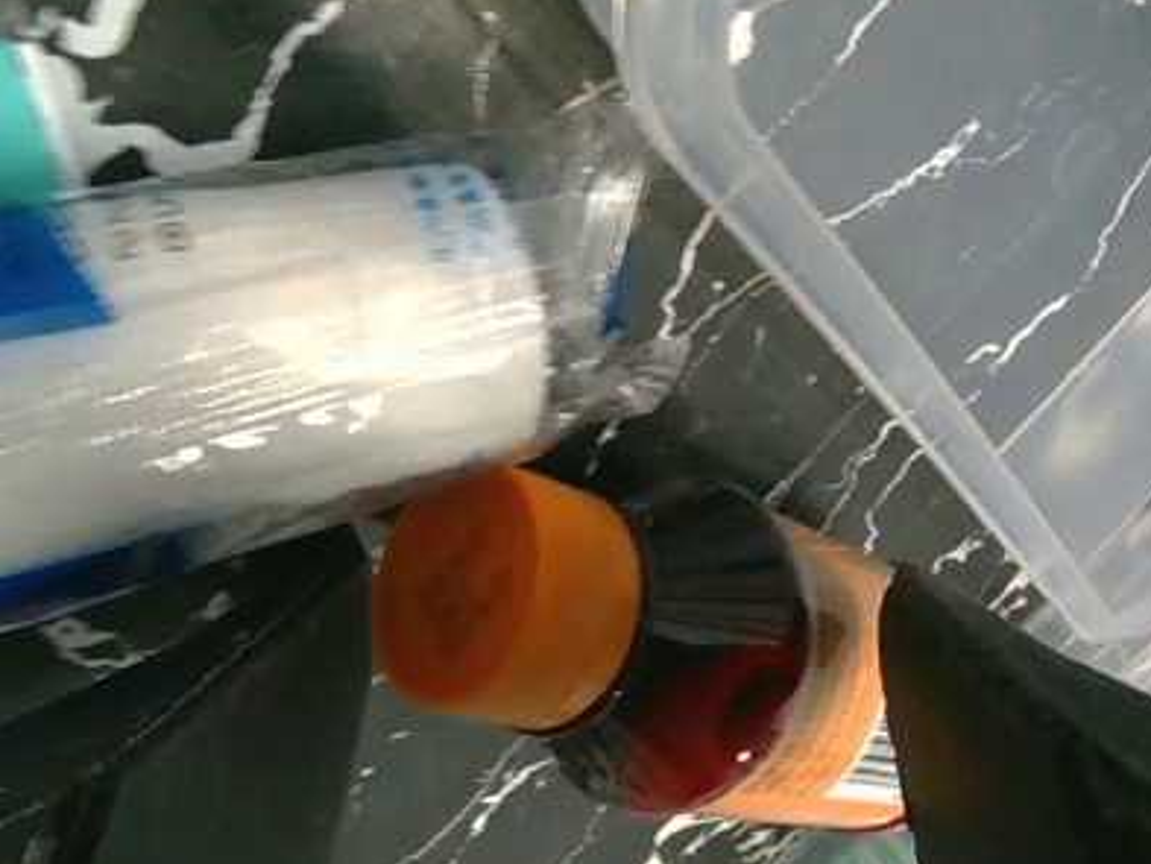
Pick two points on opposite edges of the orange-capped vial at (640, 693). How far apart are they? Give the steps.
True span ≈ 3.8 cm
Edge pixels: (631, 805), (656, 496)
Apparent span = sqrt((656 - 631)^2 + (805 - 496)^2) = 310 px
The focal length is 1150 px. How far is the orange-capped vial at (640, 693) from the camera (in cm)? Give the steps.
Depth = focal length * true span / apparent span = 1150 * 3.8 / 310 = 14.1 cm
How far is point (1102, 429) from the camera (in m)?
0.23
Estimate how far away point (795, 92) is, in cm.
14.3
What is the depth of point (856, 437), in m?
0.19
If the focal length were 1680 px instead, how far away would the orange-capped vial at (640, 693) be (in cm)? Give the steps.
Depth = focal length * true span / apparent span = 1680 * 3.8 / 310 = 20.6 cm
